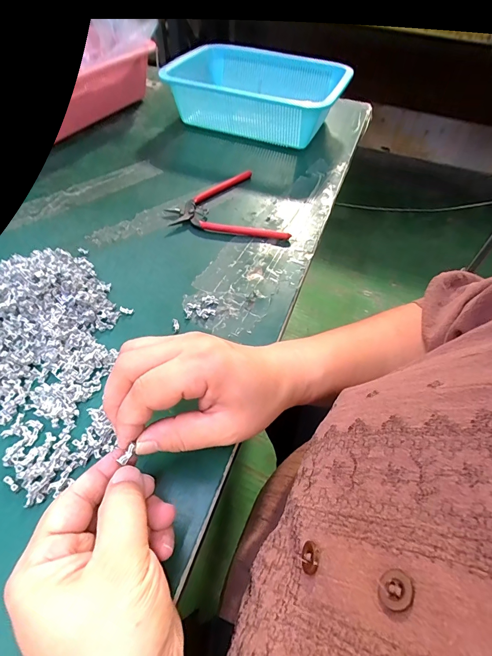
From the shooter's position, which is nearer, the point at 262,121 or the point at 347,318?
the point at 262,121

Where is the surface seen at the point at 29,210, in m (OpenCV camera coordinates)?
(-0.260, -0.141, 0.415)

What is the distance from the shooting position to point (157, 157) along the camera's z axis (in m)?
0.497

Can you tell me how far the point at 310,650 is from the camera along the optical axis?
126 mm

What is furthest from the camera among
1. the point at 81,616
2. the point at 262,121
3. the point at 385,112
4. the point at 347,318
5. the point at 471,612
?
the point at 385,112

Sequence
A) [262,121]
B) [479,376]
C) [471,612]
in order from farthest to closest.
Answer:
[262,121] > [479,376] > [471,612]

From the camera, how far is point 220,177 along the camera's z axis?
48.0 cm

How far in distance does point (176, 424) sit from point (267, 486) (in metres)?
0.175

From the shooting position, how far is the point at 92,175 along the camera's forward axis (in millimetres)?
464

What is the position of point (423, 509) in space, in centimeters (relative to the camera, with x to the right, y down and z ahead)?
(7.1, 7.2, 13.8)

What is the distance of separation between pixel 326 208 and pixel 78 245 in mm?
296

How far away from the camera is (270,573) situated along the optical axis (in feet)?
0.567

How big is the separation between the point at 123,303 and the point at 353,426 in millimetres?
240

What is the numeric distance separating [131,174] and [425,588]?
50.9 cm

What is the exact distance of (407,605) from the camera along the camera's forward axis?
4.70 inches

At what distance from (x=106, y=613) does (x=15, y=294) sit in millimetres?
255

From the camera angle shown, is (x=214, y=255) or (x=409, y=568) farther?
(x=214, y=255)

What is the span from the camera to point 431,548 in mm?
127

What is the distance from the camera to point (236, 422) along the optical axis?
20.1cm

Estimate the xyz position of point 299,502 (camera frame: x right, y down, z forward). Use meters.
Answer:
(0.028, 0.091, 0.180)

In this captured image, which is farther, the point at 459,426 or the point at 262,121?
the point at 262,121

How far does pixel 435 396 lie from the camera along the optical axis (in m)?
0.167

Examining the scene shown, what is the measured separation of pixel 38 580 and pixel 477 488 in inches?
7.22
